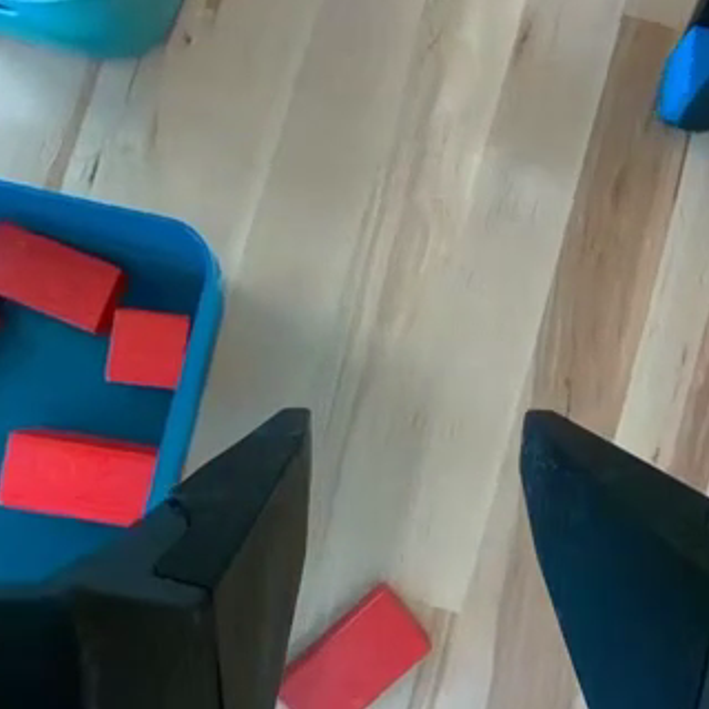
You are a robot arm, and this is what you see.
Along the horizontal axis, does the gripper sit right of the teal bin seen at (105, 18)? yes
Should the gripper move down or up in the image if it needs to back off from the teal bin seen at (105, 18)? down
